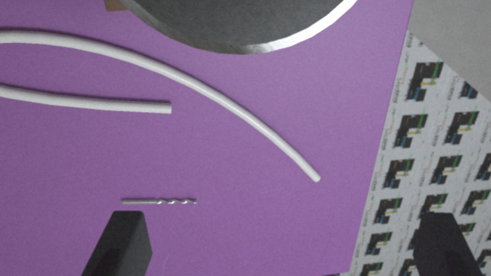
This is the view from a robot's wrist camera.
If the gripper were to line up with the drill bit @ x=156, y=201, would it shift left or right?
Should be left.
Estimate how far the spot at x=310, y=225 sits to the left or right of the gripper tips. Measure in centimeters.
From here, 2.3 cm right.
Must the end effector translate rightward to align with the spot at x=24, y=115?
No
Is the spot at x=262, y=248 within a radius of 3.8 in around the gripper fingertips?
No
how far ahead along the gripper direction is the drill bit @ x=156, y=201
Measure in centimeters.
Estimated 13.5 cm.
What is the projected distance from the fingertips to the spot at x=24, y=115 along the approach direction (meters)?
About 0.121 m along the axis.
